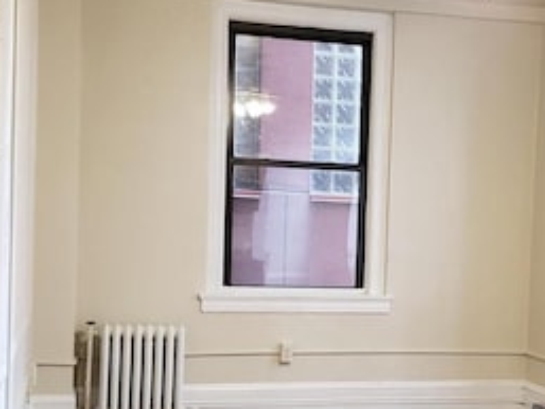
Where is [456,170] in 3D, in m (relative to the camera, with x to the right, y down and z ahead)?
(1.28, -0.24, 6.55)

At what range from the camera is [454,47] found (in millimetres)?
6543

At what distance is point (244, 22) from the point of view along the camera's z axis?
6350 millimetres

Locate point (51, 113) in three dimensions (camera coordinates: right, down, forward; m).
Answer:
(-1.29, -0.53, 5.92)

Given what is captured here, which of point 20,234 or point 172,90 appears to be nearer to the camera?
point 20,234

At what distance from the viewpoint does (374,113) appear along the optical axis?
6.47m

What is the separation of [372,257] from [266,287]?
75cm

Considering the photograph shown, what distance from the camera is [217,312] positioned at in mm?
6250

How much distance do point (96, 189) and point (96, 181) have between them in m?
0.05

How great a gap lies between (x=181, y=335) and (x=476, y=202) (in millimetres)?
2235

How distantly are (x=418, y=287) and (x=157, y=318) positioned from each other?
5.80ft

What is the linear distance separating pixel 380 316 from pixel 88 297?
1917 millimetres

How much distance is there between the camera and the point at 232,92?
6353 mm

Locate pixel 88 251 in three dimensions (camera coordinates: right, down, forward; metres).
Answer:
(-1.13, 0.30, 6.12)

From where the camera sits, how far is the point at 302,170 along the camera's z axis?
21.1ft

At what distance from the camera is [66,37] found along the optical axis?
19.4ft

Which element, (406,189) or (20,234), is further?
(406,189)

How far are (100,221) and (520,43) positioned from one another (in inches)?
122

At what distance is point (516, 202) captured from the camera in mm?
6606

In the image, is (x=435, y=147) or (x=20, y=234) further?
(x=435, y=147)

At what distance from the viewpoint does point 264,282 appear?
6.40 m
